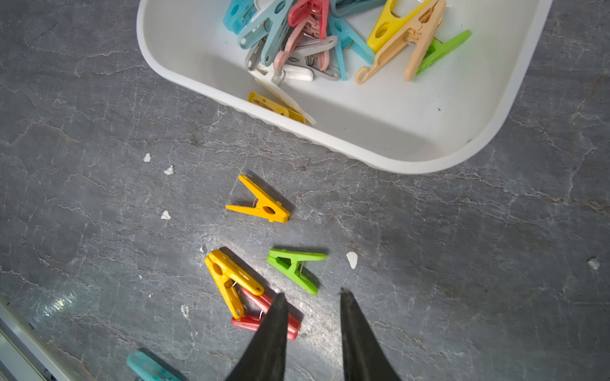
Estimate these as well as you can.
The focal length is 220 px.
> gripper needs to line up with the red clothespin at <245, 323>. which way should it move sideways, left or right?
Left
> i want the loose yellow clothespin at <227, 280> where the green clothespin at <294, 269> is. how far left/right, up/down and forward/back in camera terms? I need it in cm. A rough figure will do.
Right: 6 centimetres, up: 1 centimetre, back: 1 centimetre
